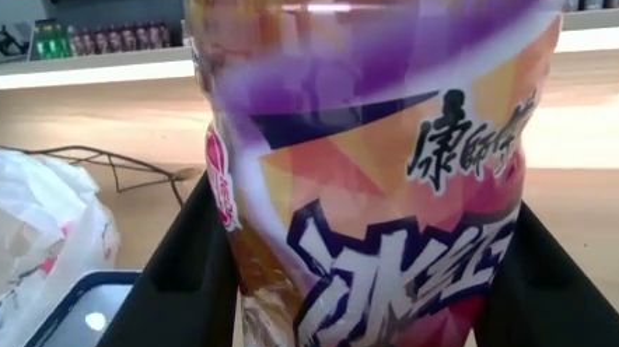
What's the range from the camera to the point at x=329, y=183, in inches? Roughly 2.8in.
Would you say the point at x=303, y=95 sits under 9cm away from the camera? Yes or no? Yes.
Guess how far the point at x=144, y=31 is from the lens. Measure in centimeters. Roughly 219.5cm.
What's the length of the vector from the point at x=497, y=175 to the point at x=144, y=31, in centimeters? Roughly 237.7cm.
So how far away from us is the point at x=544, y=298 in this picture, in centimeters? Roughly 7.8cm.
